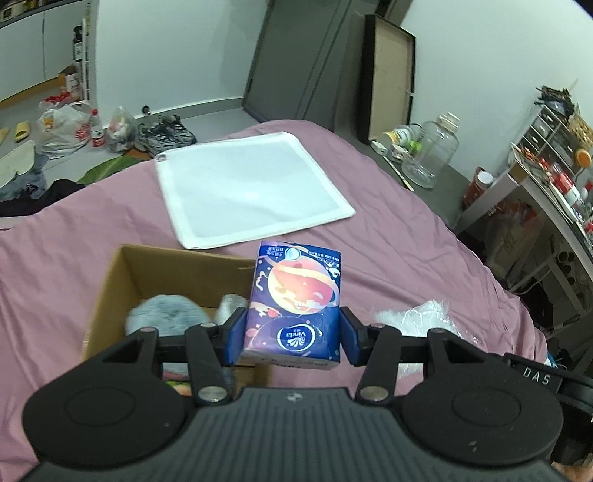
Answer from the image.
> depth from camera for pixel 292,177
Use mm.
486 mm
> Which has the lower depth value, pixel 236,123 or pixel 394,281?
pixel 394,281
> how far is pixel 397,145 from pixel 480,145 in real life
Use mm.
365 mm
